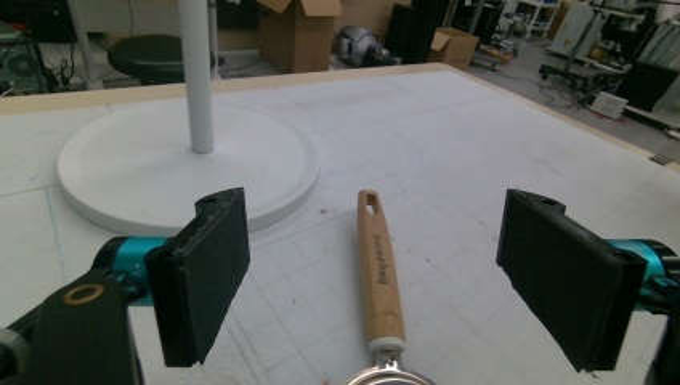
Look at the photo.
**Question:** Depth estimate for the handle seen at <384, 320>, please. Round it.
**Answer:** 0.19 m

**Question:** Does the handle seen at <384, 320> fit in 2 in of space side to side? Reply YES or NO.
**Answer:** YES

